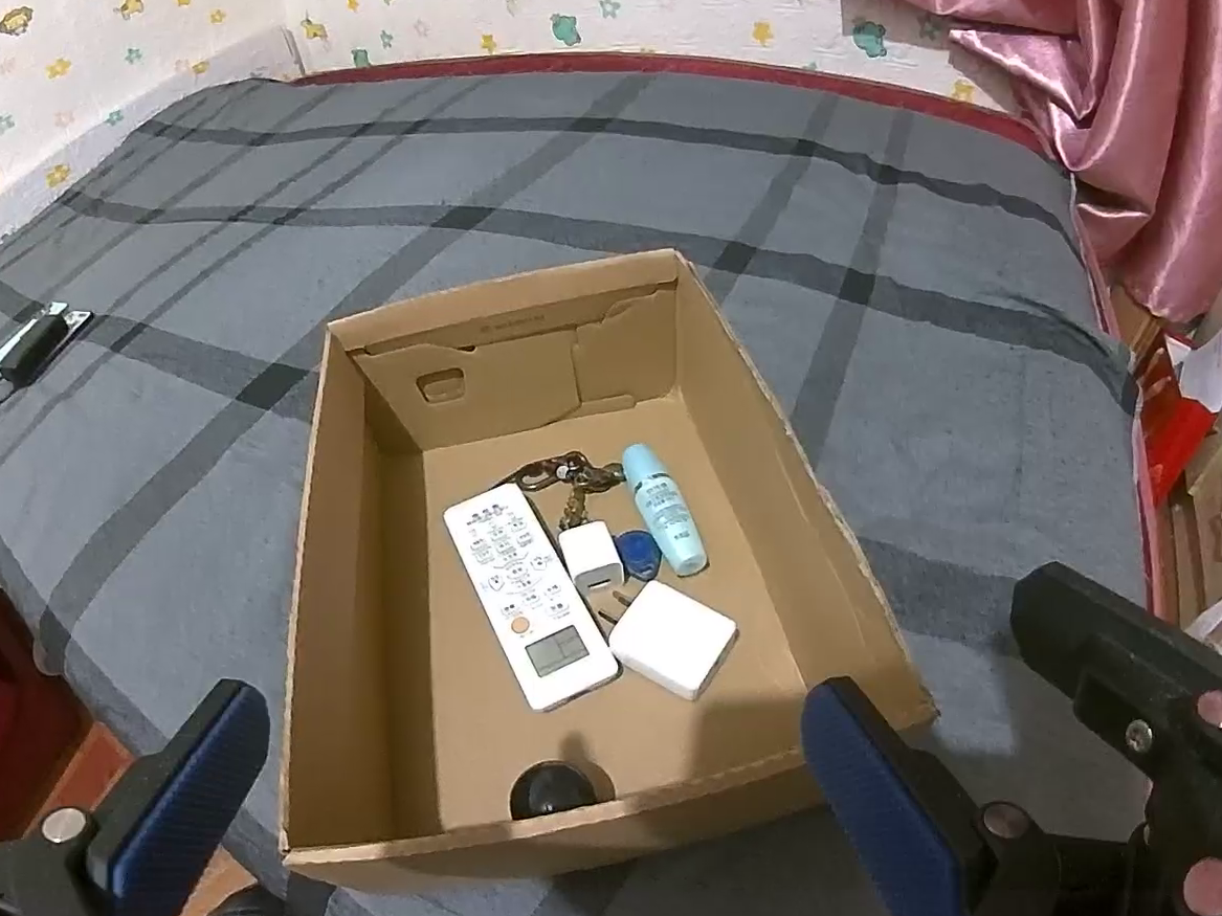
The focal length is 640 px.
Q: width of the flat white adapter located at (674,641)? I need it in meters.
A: 0.052 m
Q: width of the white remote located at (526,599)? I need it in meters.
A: 0.048 m
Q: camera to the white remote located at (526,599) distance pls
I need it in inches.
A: 13.1 in
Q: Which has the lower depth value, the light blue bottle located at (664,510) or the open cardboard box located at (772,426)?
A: the open cardboard box
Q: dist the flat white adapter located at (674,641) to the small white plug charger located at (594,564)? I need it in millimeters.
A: 62 mm
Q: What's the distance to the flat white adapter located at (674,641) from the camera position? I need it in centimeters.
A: 29.7 cm
